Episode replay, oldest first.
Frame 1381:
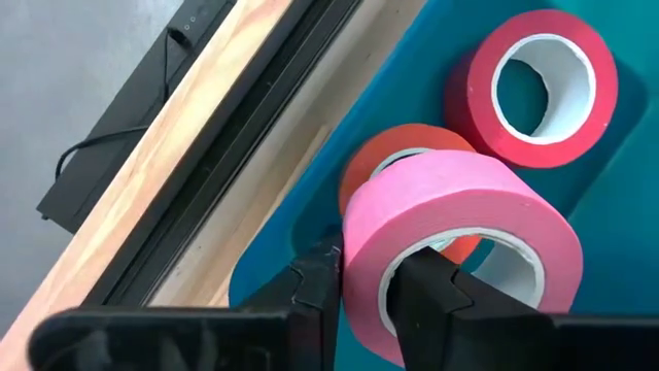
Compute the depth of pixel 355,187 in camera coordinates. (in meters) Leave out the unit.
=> 0.129
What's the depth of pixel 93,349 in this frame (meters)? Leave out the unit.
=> 0.035
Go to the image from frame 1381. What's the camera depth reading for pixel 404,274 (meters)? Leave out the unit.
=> 0.079
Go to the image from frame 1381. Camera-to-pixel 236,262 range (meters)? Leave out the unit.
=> 0.155
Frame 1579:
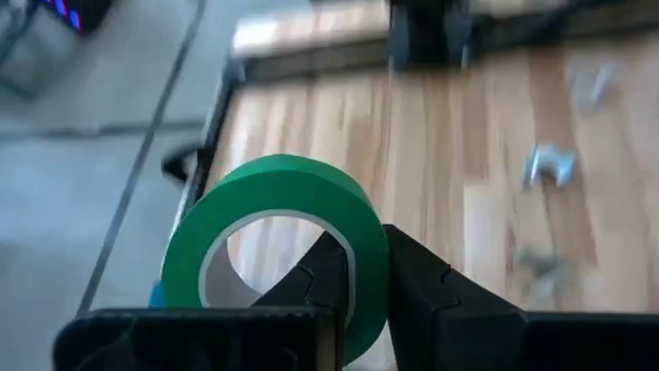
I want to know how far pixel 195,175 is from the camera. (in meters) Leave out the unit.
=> 0.582
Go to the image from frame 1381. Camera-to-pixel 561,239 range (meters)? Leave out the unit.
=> 0.081
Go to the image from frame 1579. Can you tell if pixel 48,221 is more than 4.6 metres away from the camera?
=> No
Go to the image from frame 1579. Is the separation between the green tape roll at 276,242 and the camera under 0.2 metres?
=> No
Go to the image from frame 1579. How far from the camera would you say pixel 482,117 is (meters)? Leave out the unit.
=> 0.465
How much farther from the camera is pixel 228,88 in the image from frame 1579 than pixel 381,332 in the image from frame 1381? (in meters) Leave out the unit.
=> 0.567
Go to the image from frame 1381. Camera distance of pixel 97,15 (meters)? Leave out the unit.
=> 0.956
